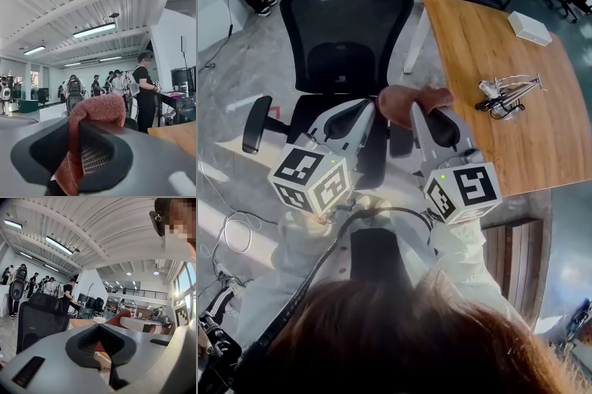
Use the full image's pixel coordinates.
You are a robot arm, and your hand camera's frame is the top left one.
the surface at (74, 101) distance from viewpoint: 2.10 m
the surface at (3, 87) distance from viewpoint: 2.42 m
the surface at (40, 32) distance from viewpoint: 2.28 m
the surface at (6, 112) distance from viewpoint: 2.84 m
